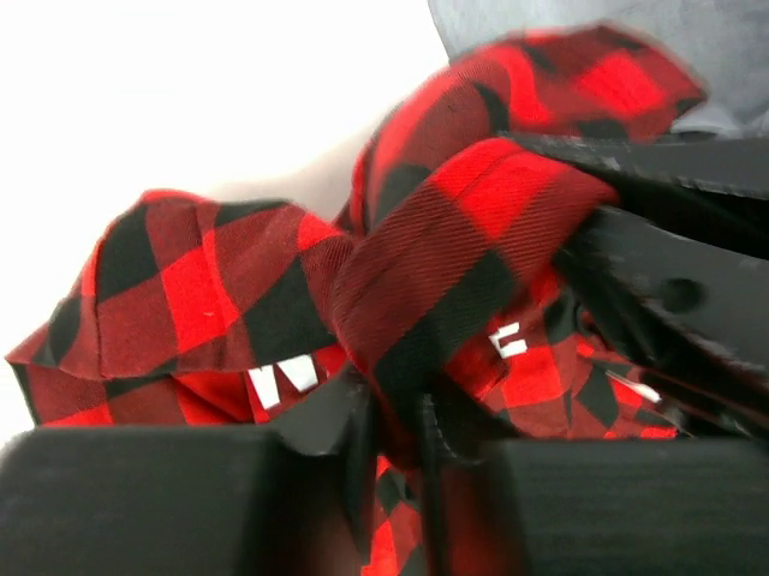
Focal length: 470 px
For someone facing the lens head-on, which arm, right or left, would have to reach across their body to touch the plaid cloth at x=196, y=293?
Left.
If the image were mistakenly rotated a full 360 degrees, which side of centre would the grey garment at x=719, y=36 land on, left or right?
Right.
